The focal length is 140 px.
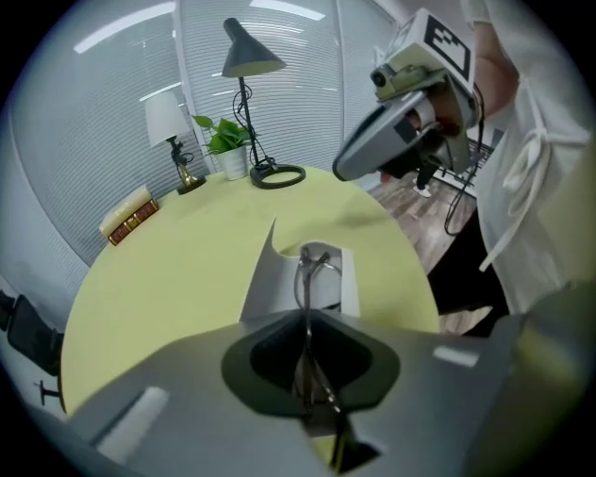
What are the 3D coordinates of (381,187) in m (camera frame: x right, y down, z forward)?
(1.285, -0.797, 1.933)

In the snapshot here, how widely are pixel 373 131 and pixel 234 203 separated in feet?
0.995

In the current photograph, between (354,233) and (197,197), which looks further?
(197,197)

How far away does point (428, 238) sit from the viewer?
1.125 meters

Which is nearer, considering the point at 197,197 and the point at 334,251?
the point at 334,251

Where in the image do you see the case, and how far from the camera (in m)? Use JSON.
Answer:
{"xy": [280, 281], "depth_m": 0.148}

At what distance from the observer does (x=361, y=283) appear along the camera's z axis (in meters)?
0.140

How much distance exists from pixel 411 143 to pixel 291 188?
0.270 metres

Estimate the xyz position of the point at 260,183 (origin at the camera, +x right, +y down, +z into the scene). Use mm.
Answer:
(-95, -141, 343)

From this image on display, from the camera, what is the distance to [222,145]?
1.149 ft

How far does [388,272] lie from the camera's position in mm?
144

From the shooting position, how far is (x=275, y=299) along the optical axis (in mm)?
140

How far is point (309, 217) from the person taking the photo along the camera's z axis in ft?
0.770

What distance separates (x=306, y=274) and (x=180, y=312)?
6.42 inches

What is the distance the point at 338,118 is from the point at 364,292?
4.272ft

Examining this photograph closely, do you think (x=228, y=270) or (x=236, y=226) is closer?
(x=228, y=270)

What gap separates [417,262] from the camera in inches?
5.71

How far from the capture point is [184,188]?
0.451 metres

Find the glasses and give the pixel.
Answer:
[315, 264]
